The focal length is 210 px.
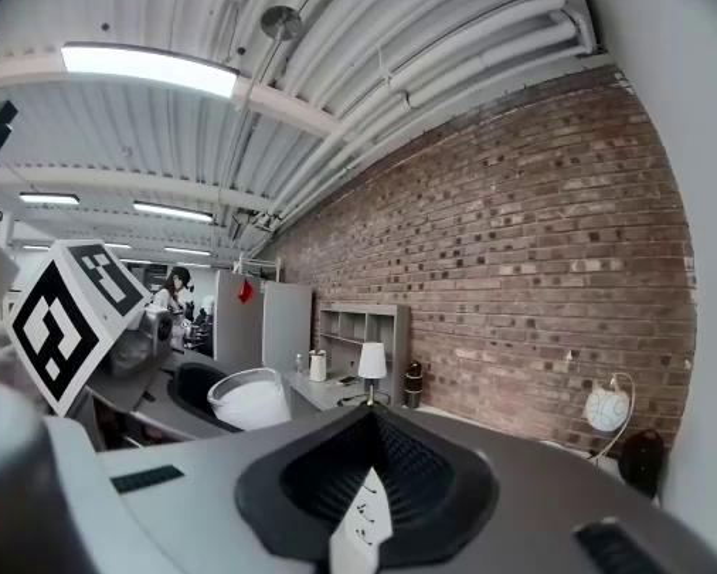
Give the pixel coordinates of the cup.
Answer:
(251, 403)

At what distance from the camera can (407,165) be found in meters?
1.425

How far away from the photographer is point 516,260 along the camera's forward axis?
2.711 ft

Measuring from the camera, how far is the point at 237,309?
1.650 m

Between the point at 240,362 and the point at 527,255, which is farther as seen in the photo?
the point at 240,362

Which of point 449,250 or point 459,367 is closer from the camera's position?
point 459,367

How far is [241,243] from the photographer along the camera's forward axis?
450.3 cm

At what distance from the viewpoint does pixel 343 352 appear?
1760mm

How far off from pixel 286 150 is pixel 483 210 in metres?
2.064

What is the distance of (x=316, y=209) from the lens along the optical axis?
2557mm

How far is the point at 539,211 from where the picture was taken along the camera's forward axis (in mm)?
750

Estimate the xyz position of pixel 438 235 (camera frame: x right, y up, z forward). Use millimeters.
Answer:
(458, 299, 1176)

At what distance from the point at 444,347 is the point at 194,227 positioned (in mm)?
5093

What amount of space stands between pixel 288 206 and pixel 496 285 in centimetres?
249.4

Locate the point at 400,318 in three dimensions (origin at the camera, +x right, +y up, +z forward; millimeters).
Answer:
(243, -181, 1217)

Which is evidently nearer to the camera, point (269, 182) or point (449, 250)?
point (449, 250)

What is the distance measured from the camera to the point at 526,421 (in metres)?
0.680

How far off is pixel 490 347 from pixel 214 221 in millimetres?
4078
